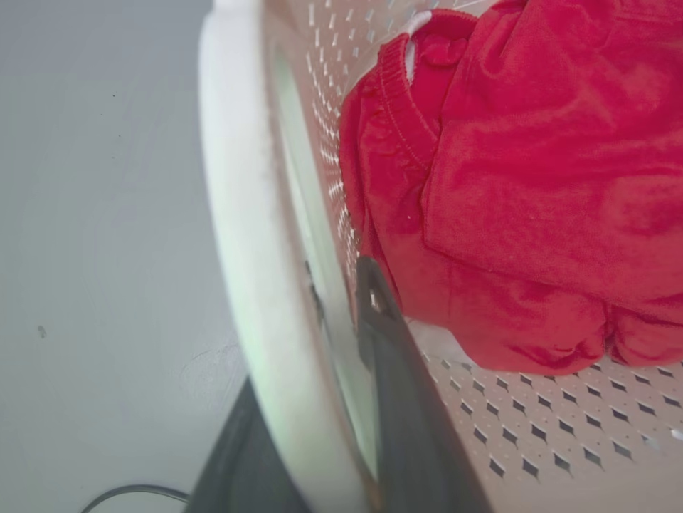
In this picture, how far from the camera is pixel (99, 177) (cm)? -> 39.3 cm
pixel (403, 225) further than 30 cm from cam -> Nope
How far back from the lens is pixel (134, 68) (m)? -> 0.380 m
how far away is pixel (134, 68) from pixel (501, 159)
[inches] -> 16.0 in
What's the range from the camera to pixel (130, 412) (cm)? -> 30.5 cm
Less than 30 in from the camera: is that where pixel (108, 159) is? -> Yep
